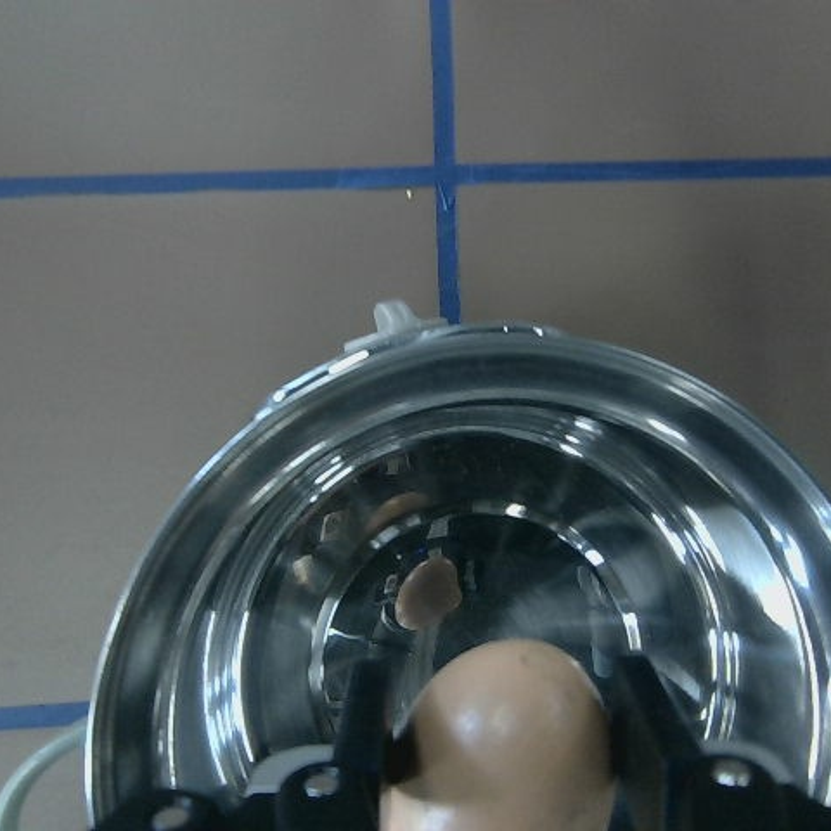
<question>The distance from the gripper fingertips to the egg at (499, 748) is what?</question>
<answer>approx. 1.4 cm</answer>
